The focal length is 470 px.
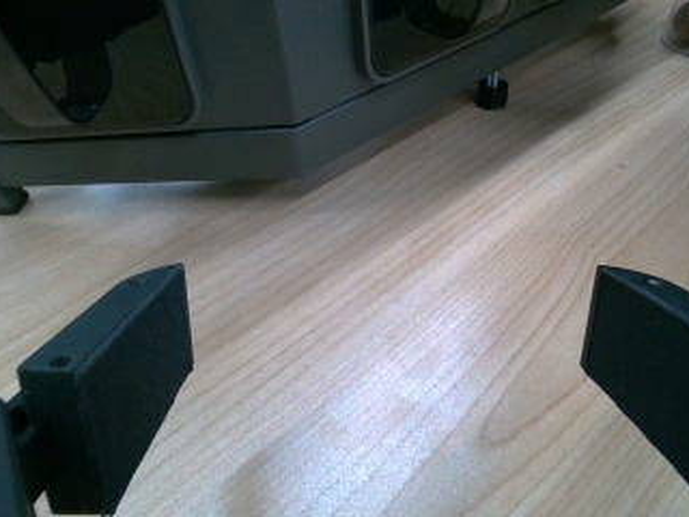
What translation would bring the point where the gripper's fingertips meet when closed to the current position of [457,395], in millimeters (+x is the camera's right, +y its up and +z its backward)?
(19, -29, -8)

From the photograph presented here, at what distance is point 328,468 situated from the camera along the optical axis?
0.109m

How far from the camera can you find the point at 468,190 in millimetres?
180

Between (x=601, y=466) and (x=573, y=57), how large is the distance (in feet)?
0.766

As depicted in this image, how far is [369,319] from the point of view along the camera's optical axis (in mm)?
139

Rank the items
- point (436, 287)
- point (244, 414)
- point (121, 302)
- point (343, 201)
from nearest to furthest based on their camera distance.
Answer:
point (121, 302)
point (244, 414)
point (436, 287)
point (343, 201)

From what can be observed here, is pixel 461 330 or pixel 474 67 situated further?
pixel 474 67

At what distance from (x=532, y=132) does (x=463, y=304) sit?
10.7 centimetres

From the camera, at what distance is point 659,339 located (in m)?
0.074

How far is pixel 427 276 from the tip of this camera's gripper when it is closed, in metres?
0.041

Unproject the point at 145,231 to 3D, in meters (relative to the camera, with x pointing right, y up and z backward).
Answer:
(-0.074, 0.010, -0.172)

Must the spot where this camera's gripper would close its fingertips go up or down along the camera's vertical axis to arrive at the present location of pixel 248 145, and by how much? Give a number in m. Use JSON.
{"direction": "up", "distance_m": 0.044}

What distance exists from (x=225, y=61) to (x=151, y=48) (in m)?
0.020

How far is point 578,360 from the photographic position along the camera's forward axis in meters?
0.126

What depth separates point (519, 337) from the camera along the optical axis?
0.435 feet

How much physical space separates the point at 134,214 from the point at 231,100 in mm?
67

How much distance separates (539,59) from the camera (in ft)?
0.855

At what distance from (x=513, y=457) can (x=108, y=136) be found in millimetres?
157

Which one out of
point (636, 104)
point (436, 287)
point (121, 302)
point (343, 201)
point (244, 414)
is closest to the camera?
point (121, 302)

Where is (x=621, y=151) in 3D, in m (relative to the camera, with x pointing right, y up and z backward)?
(0.115, 0.045, -0.194)

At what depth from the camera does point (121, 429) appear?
68 mm

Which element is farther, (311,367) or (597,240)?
(597,240)

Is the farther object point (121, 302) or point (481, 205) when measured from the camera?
point (481, 205)

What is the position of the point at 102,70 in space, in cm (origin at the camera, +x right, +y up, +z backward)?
(-7.0, 5.5, -13.4)

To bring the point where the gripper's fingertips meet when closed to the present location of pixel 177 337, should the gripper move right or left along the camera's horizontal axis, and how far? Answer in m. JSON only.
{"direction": "left", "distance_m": 0.042}

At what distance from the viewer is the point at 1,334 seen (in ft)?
0.463

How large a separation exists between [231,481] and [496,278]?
9.6 centimetres
